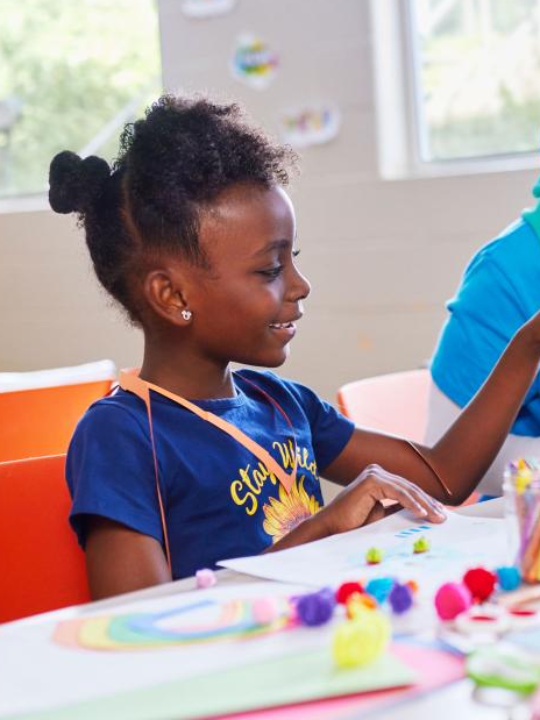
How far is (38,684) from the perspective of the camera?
0.77m

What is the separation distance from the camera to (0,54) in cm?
505

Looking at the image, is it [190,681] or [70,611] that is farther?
[70,611]

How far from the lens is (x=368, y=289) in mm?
3904

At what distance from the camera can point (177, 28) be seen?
430cm

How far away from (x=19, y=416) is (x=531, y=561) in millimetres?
1660

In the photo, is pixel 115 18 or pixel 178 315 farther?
pixel 115 18

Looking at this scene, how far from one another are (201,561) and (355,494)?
0.62 ft

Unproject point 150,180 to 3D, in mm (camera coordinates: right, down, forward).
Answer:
(-125, -187, 1416)

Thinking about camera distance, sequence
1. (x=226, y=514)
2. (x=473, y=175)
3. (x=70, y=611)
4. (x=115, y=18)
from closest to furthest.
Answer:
(x=70, y=611) → (x=226, y=514) → (x=473, y=175) → (x=115, y=18)

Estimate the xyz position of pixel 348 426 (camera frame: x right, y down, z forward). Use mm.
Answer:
(90, 76, 1550)

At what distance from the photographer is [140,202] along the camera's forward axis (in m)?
1.43

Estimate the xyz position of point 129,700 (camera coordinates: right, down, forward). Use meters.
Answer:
(-0.07, 0.18, 0.73)

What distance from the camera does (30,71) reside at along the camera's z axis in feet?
16.2

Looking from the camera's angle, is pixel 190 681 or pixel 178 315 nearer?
pixel 190 681

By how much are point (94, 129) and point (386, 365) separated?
1533 millimetres

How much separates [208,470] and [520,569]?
45 cm

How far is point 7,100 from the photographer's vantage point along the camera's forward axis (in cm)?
504

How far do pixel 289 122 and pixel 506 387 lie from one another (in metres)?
2.70

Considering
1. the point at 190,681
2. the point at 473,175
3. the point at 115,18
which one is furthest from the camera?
the point at 115,18

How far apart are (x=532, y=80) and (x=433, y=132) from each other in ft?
1.13

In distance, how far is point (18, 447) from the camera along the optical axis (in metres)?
2.47

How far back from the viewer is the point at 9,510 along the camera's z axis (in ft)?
4.29
